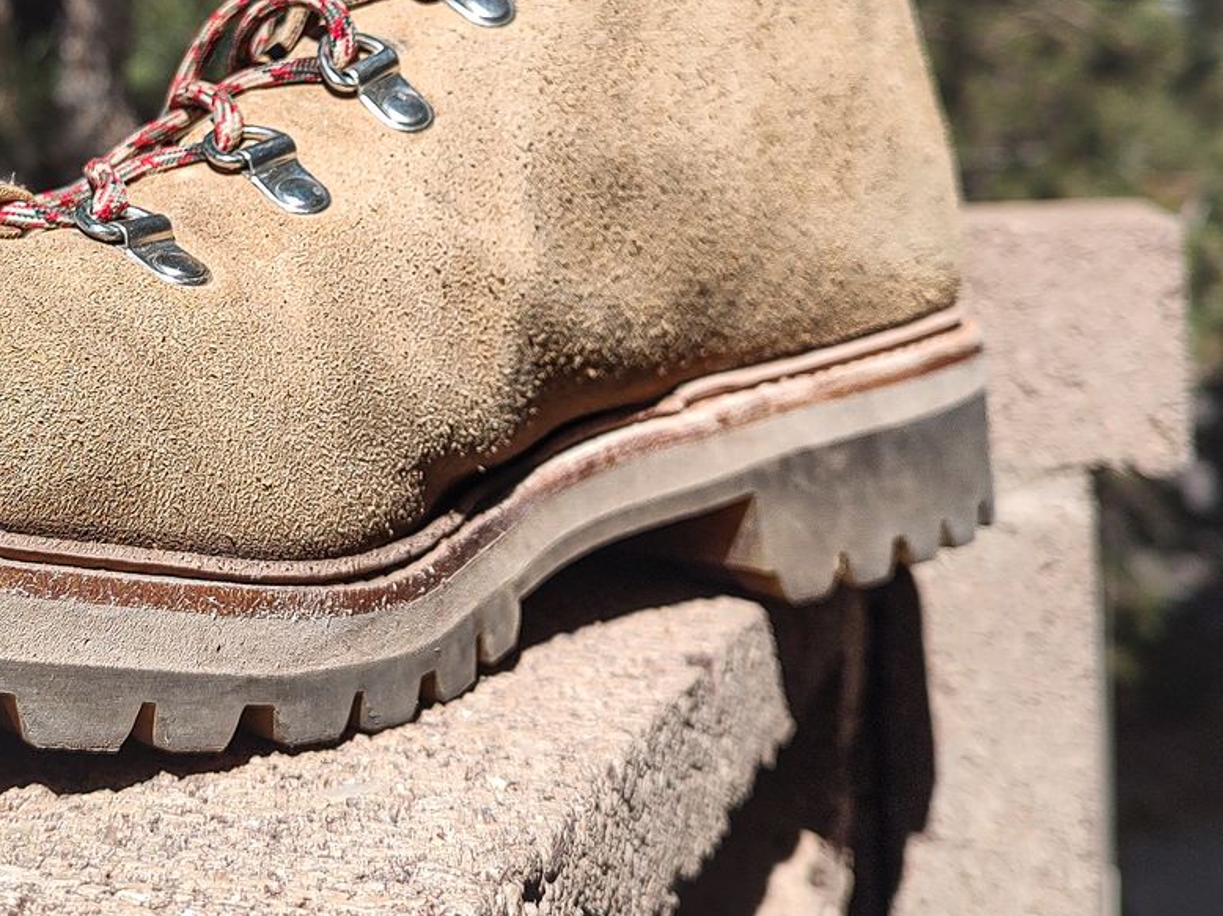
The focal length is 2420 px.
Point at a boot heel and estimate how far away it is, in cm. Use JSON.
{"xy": [849, 508], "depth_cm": 48.6}
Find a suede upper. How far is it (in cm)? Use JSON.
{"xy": [437, 244], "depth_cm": 42.6}
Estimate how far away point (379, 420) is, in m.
0.409
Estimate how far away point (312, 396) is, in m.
0.402
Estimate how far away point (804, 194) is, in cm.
48.3
